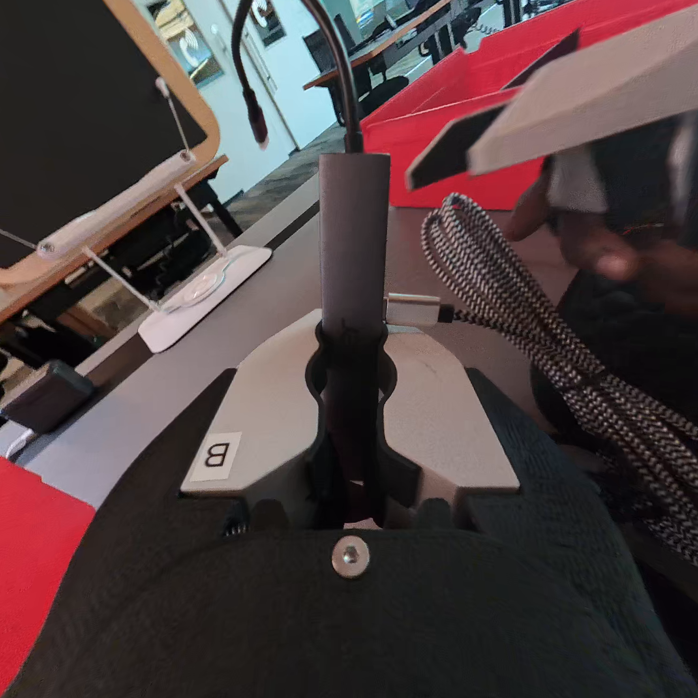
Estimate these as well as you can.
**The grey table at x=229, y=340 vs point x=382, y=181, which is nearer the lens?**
Point x=382, y=181

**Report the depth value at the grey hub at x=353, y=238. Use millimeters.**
95 mm

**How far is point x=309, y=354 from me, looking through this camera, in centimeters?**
9.9 cm

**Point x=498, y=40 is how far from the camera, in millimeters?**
360 mm

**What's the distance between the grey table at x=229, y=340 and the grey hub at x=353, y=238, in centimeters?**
31.8 cm

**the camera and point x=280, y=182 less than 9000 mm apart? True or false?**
True

